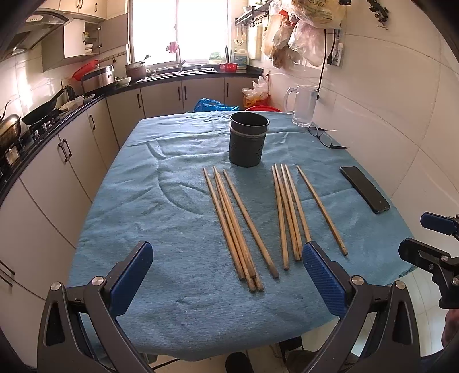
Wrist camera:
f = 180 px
The blue cloth located at (190, 310) and the dark holder cup: which one is nearer to the camera? -> the blue cloth
What's the grasp width for the dark holder cup? -> 70mm
Give me the direct distance from the chopstick located at (343, 249) to the dark holder cup located at (249, 127). -> 269mm
What distance is the chopstick located at (343, 249) from the camera at? -> 225mm
